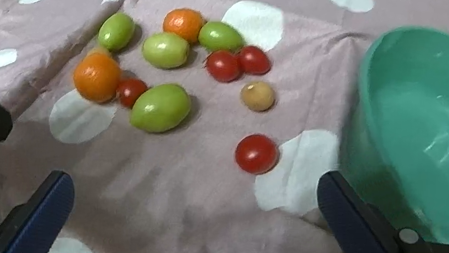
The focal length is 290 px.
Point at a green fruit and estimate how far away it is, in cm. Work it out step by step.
Location: (162, 107)
Opposite edges: (131, 123), (187, 95)
Apparent size = √((187 - 131)² + (123 - 95)²) = 63 px
True size ≈ 5.1 cm
Depth = focal length · true size / apparent size = 290 · 5.1 / 63 = 23.5 cm
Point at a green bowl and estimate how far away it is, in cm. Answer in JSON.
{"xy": [444, 143], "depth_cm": 20.3}
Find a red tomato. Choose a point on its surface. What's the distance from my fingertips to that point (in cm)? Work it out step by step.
Where the fingertips would meet: pixel (201, 171), depth ≈ 12.9 cm
Red tomato: pixel (257, 154), depth ≈ 19.9 cm
Ahead = object depth - fingertip depth = 19.9 - 12.9 = 7.0 cm
Right of the fingertips ≈ 3.9 cm
Down from the fingertips ≈ 0.8 cm
Total distance = √(ahead² + right² + down²) = √(7.0² + 3.9² + 0.8²) = 8.1 cm
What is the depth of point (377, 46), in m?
0.185
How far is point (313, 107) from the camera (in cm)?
22.3
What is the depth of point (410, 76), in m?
0.229
